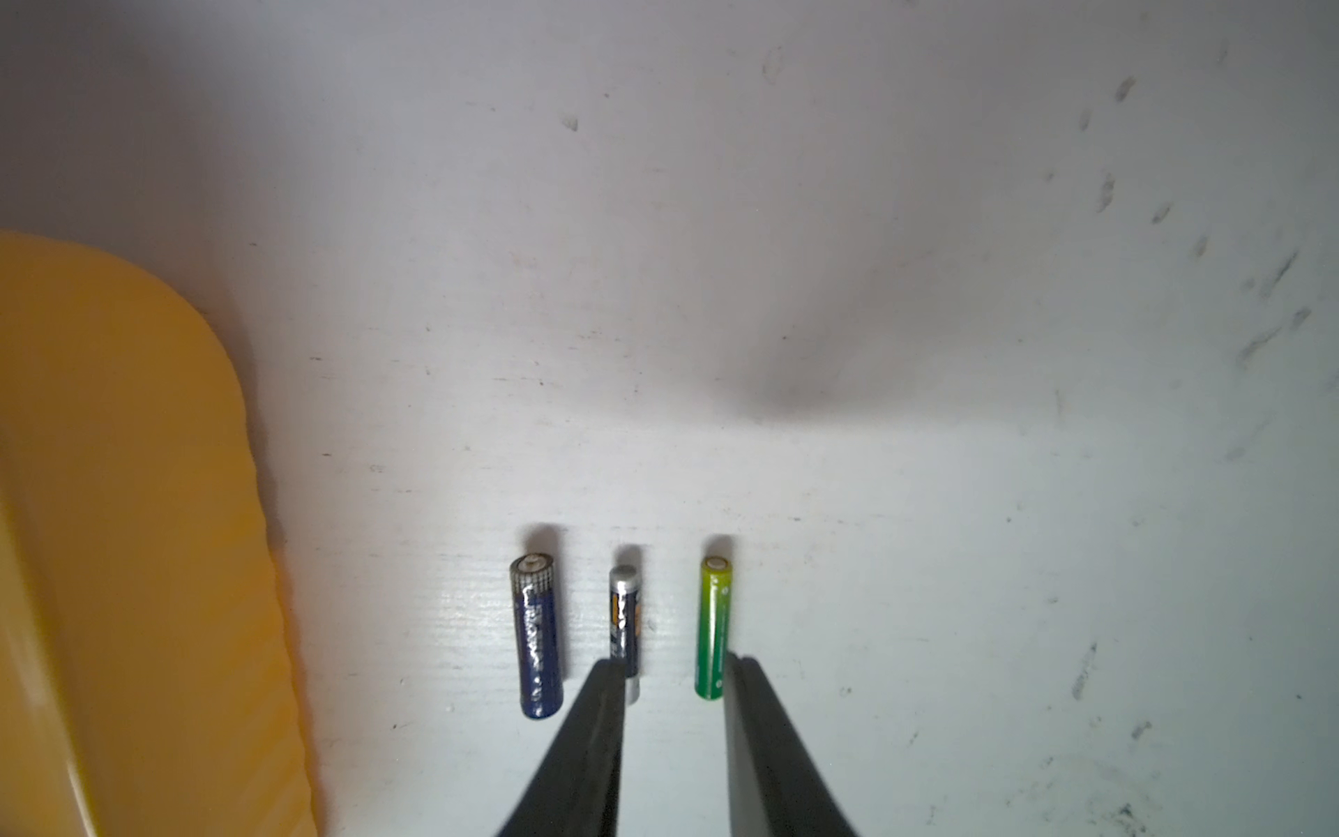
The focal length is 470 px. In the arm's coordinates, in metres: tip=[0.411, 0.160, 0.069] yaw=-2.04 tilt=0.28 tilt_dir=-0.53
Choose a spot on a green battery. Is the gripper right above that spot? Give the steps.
Green battery: pixel (714, 623)
Where the gripper would land: (667, 553)
Offset right in the picture ≈ 0.015 m
Offset up in the picture ≈ -0.018 m
Picture right, in the arm's axes = (cos(yaw), sin(yaw)) = (cos(-2.04), sin(-2.04)) = (-0.452, -0.892)
Picture up, in the arm's axes = (-sin(yaw), cos(yaw)) = (0.892, -0.452)
Move = offset right × picture right + offset up × picture up = 0.015 × (-0.452, -0.892) + (-0.018) × (0.892, -0.452) = (-0.023, -0.005) m
New position = tip + move = (0.411, 0.160) + (-0.023, -0.005) = (0.388, 0.155) m
Length of the move = √((-0.023)² + (-0.005)²) = 0.024 m
Lined up (within 0.02 m)? 0.024 ≥ 0.02, so no
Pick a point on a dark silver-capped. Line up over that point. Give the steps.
Dark silver-capped: pixel (626, 616)
Where the gripper would land: (667, 553)
Offset right in the picture ≈ -0.012 m
Offset up in the picture ≈ -0.015 m
Picture right, in the arm's axes = (cos(yaw), sin(yaw)) = (cos(-2.04), sin(-2.04)) = (-0.452, -0.892)
Picture up, in the arm's axes = (-sin(yaw), cos(yaw)) = (0.892, -0.452)
Move = offset right × picture right + offset up × picture up = -0.012 × (-0.452, -0.892) + (-0.015) × (0.892, -0.452) = (-0.008, 0.017) m
New position = tip + move = (0.411, 0.160) + (-0.008, 0.017) = (0.403, 0.177) m
Length of the move = √((-0.008)² + 0.017²) = 0.019 m
Lined up already (within 0.02 m)? 0.019 < 0.02, so yes
